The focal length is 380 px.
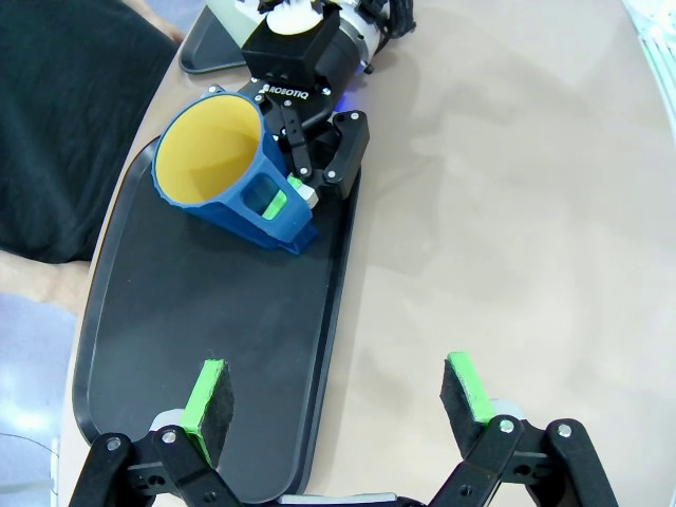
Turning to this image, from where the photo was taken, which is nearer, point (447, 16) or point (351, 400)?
point (351, 400)

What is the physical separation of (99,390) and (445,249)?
0.355 meters

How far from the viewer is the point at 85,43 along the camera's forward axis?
335mm

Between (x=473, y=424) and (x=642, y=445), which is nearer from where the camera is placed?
(x=473, y=424)

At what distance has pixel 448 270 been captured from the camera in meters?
0.278

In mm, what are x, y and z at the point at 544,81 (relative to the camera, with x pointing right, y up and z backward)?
(200, 172, -303)

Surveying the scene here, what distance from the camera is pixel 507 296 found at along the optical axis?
0.859ft

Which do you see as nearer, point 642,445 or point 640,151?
point 642,445

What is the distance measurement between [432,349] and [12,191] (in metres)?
0.467

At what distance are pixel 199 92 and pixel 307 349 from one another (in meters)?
0.326

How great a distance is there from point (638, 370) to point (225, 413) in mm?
286

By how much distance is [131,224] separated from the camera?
36.7 cm

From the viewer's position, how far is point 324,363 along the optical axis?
26.9cm

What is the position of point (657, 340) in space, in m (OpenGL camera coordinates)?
(0.250, -0.063, -0.218)

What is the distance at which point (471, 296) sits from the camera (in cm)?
26.8

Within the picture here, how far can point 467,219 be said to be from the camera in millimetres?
286

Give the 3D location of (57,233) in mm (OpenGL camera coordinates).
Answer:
(-353, 33, -391)

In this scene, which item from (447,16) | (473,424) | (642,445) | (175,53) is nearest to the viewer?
(473,424)

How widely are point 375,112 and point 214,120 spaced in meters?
0.160

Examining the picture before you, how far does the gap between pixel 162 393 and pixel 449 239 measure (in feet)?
0.911

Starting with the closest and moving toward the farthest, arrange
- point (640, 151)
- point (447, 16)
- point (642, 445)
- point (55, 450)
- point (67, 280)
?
point (642, 445), point (640, 151), point (447, 16), point (67, 280), point (55, 450)

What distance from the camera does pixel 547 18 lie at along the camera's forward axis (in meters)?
0.324

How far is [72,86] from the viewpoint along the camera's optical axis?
0.340 m
